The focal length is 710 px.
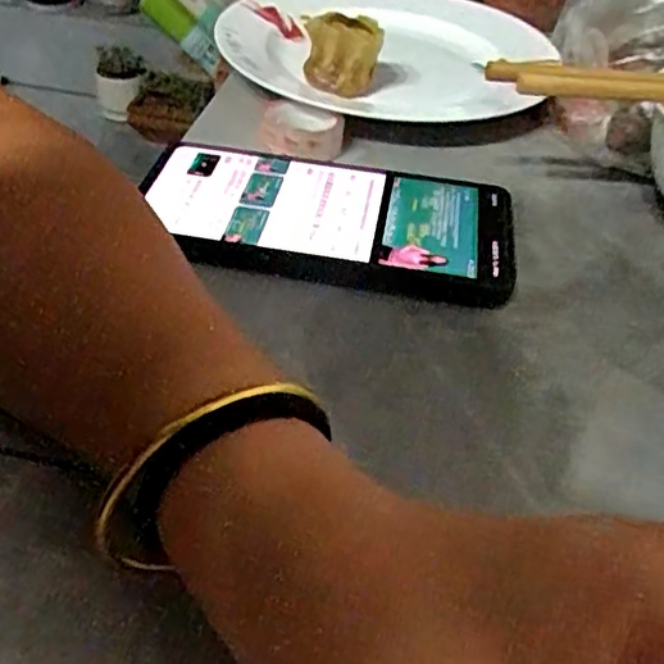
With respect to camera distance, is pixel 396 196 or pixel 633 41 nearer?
pixel 396 196

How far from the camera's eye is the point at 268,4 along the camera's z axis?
472mm

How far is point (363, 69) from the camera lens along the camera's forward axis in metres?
0.399

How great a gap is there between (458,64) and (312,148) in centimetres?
18.4

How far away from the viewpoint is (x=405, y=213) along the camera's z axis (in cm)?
31.7

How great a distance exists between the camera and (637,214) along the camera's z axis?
0.355 m

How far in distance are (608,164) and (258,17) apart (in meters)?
0.240

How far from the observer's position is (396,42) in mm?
486

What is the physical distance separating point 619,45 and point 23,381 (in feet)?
1.104

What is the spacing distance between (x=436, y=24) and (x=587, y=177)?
18.2cm

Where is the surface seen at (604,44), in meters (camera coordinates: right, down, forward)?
(0.149, -0.157, 0.387)

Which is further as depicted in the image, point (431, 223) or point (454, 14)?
point (454, 14)

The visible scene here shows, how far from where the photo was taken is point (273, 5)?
46.9cm

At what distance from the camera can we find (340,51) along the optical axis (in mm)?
380

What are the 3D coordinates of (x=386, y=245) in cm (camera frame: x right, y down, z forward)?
(2.3, -3.6, 29.9)

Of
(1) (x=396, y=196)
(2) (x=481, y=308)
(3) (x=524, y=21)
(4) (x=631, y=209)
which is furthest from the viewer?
(3) (x=524, y=21)

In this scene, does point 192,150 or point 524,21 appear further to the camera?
point 524,21

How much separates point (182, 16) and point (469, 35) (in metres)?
1.052

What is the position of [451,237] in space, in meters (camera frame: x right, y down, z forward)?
(0.051, -0.040, 0.304)

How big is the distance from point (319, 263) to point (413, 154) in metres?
0.127

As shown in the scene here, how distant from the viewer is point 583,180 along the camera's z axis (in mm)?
376

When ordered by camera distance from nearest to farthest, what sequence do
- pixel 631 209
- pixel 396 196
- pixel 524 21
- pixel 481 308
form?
1. pixel 481 308
2. pixel 396 196
3. pixel 631 209
4. pixel 524 21

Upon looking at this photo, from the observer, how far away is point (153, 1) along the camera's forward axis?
4.616 feet
